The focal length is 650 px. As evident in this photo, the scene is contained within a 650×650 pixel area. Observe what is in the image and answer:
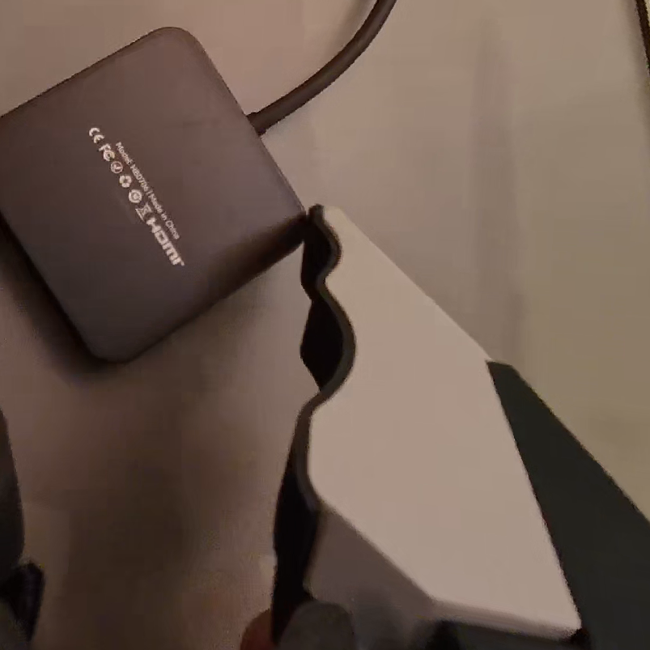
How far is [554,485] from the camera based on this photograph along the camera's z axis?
0.277 feet

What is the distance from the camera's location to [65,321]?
143 mm

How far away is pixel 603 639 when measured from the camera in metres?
0.071

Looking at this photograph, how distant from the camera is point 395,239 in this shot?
180 millimetres

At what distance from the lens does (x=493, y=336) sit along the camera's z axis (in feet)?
0.629

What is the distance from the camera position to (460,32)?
0.623 ft

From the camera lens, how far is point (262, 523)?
0.164 metres

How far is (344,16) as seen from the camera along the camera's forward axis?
0.574ft

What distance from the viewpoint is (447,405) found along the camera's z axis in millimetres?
91
